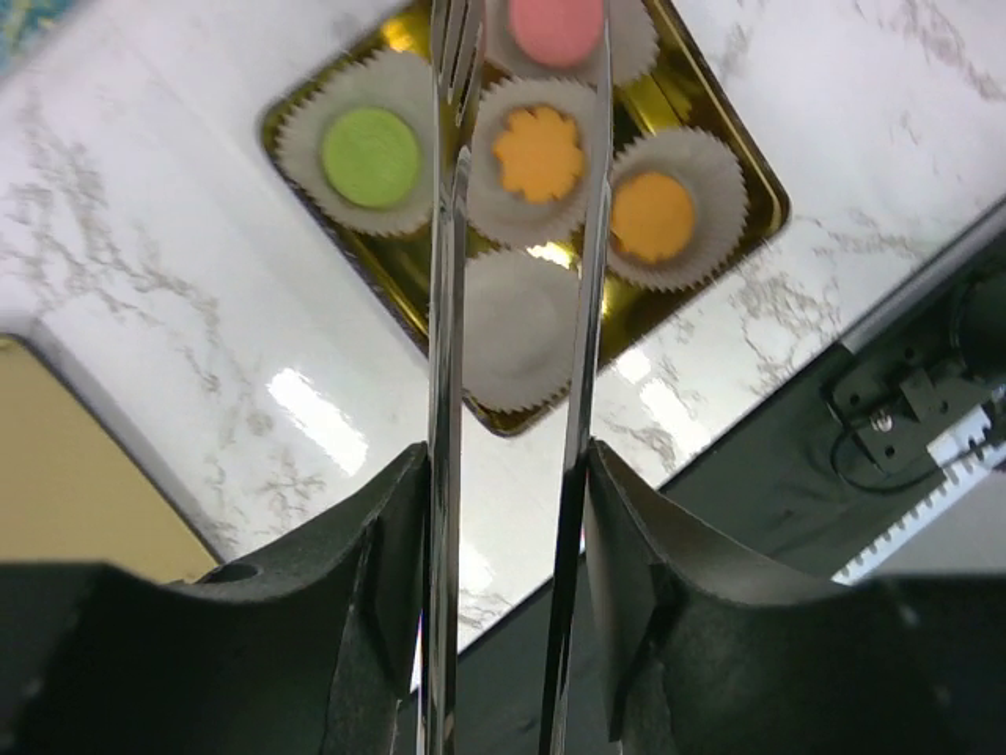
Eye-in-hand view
The estimated depth of the tray at (679, 93) from the camera is 27.7 centimetres.
In camera coordinates, the green cookie at (368, 148) has a depth of 28.1 centimetres.
Width-wise, the green cookie at (368, 148) comes in at 4.5 centimetres.
